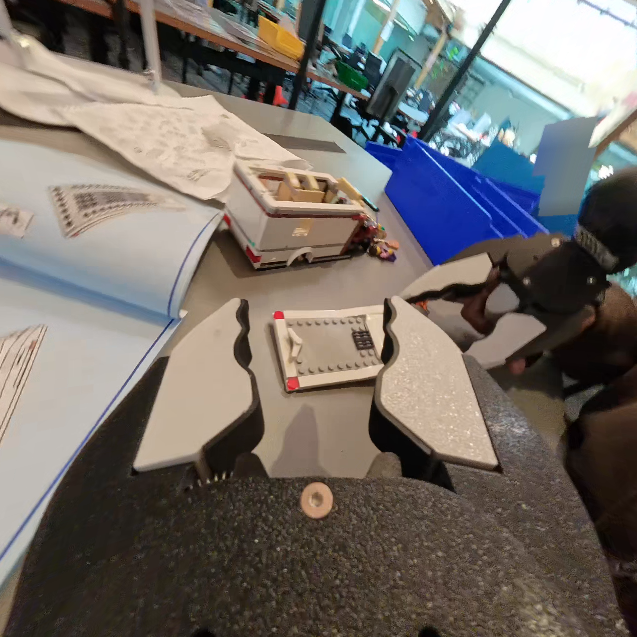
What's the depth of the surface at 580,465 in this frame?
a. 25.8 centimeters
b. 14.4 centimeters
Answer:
a. 25.8 centimeters
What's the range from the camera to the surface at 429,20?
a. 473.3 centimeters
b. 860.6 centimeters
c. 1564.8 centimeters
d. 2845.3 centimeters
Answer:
a. 473.3 centimeters
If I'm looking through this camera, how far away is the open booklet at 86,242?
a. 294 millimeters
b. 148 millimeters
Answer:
b. 148 millimeters
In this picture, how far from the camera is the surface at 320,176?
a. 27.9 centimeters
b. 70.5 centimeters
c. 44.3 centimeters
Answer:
a. 27.9 centimeters
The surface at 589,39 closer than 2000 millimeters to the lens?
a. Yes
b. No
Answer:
b. No
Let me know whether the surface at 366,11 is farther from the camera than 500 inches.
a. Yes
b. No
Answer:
b. No
